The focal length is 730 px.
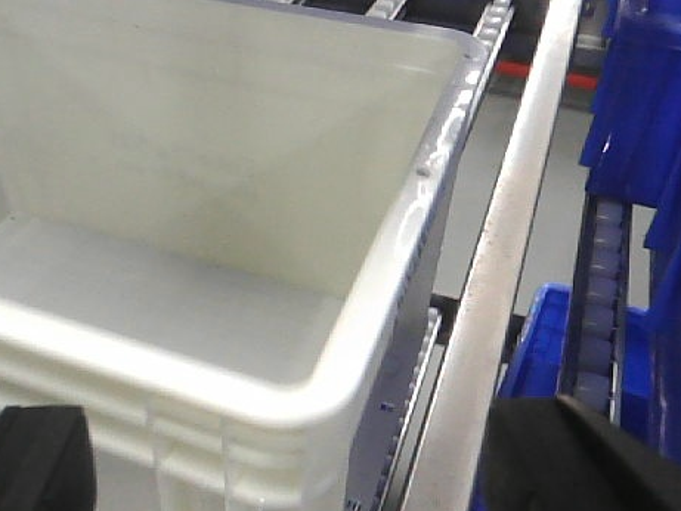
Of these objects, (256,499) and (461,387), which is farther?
(461,387)

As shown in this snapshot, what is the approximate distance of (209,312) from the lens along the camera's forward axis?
542mm

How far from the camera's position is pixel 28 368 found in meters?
0.249

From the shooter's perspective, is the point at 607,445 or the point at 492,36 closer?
the point at 607,445

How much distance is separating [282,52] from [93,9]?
13.5cm

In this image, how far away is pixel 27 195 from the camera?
601 mm

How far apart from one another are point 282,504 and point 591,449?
16.7cm

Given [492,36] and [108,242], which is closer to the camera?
[108,242]

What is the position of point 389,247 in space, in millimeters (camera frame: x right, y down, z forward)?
(19, -3, 284)

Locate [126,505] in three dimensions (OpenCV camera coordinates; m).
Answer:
(-0.092, 0.108, 0.310)

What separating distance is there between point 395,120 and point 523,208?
0.570 ft

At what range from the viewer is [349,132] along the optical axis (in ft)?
1.563

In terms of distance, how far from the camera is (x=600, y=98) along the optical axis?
2.101ft

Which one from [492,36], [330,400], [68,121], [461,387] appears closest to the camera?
[330,400]

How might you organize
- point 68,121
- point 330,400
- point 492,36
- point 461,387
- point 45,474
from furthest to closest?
point 492,36 > point 68,121 > point 461,387 > point 330,400 > point 45,474

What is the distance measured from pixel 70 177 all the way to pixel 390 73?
0.286 meters

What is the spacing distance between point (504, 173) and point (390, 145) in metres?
0.192

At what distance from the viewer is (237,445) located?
237mm

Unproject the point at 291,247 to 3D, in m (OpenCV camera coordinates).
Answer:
(-0.037, -0.006, 0.550)

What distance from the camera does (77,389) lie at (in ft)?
0.806

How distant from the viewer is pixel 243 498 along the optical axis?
0.250 meters

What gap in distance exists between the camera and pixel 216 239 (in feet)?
1.874

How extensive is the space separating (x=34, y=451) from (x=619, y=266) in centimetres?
59.4
